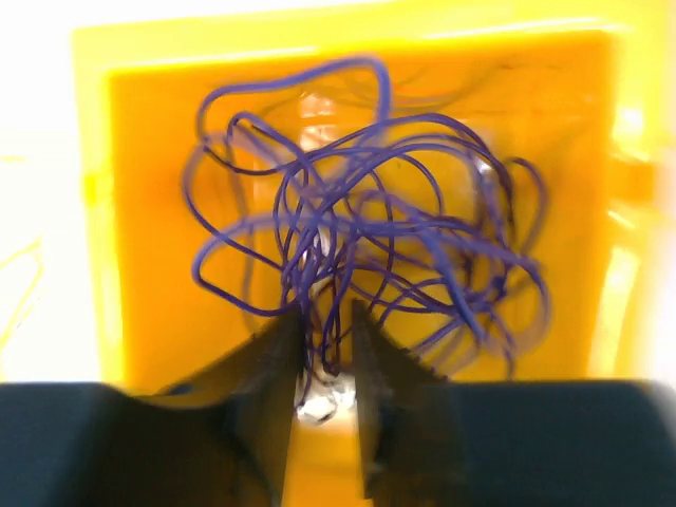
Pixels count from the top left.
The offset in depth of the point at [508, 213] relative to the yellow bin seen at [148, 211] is 4 centimetres.
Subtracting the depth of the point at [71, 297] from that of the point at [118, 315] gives -10 centimetres.
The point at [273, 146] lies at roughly 15 centimetres from the camera.
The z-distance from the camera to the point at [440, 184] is 15 centimetres.
